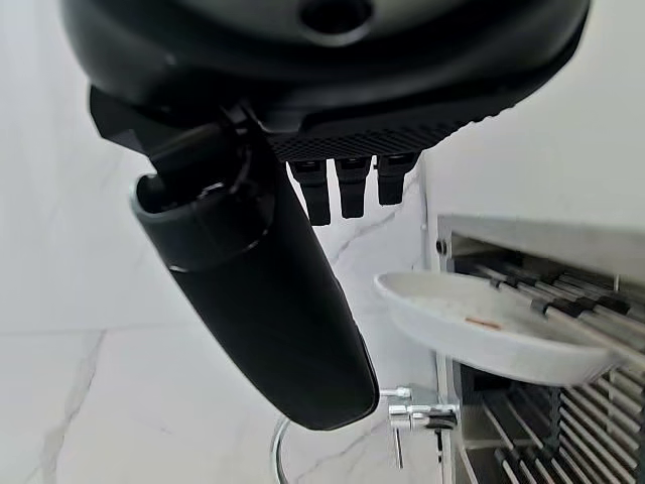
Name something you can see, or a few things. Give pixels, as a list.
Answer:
- plate (483, 329)

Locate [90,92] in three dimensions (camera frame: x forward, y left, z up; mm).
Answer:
(51, 39, 27)

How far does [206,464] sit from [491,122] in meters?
0.729

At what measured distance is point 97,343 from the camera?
559 mm

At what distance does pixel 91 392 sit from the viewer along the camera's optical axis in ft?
1.883

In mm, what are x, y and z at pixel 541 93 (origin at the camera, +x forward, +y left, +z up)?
(235, -172, 124)

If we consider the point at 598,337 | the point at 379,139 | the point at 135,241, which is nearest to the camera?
the point at 379,139

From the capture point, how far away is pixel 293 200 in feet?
0.222

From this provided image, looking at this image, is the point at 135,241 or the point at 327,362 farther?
the point at 135,241

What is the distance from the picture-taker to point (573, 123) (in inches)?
8.01

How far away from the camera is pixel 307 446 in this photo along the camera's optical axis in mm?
584

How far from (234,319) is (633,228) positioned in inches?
8.26

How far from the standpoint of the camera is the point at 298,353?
74 mm

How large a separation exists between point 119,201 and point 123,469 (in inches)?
20.64

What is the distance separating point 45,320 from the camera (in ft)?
1.834

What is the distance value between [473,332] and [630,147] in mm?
131

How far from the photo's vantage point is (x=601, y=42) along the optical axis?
0.170 metres

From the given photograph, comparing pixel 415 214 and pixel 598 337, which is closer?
pixel 598 337
